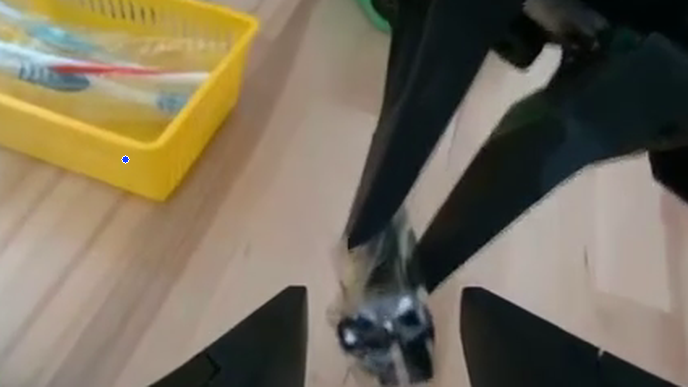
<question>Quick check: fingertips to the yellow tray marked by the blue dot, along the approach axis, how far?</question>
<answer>5.7 inches</answer>
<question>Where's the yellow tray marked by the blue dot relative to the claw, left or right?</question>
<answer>left</answer>
